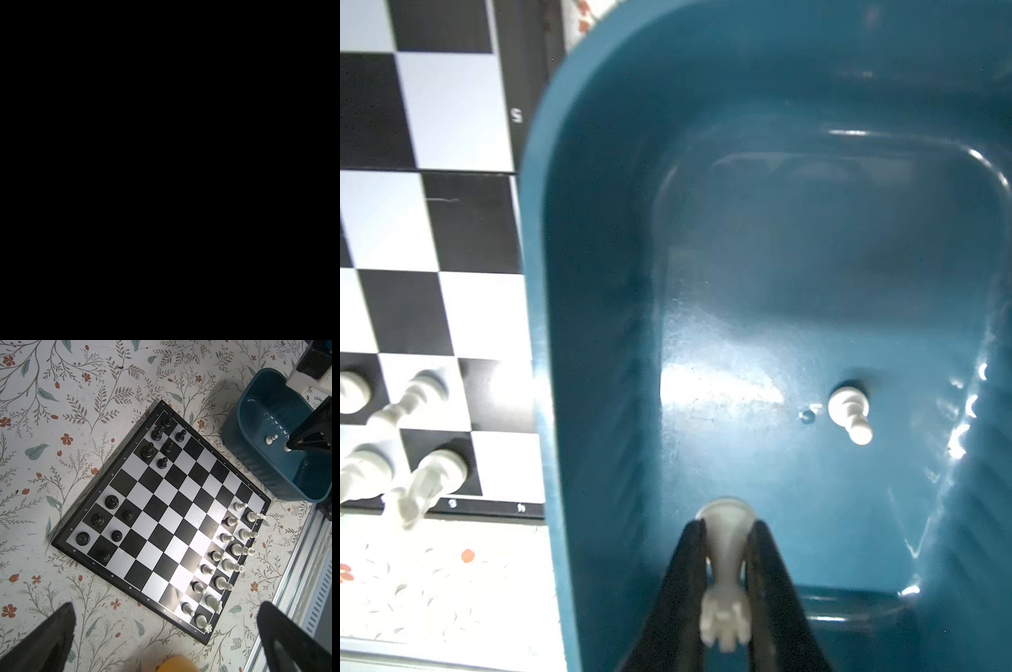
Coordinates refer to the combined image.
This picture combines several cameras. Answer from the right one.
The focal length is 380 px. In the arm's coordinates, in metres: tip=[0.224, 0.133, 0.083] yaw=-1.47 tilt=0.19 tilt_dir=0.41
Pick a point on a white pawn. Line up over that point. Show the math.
White pawn: pixel (851, 414)
Where the gripper would land: (724, 542)
Error right in the image ≈ 0.046 m
Error up in the image ≈ 0.003 m
Image right, in the arm's axes = (cos(yaw), sin(yaw)) = (cos(-1.47), sin(-1.47)) = (0.101, -0.995)
Image up, in the arm's axes = (-sin(yaw), cos(yaw)) = (0.995, 0.101)
Move = error right × image right + error up × image up = 0.046 × (0.101, -0.995) + 0.003 × (0.995, 0.101) = (0.008, -0.045) m
Target = tip + move = (0.224, 0.133) + (0.008, -0.045) = (0.232, 0.088) m
Distance to move = √(0.008² + (-0.045)²) = 0.046 m
Lined up before moving (within 0.02 m)? 0.046 ≥ 0.02, so no
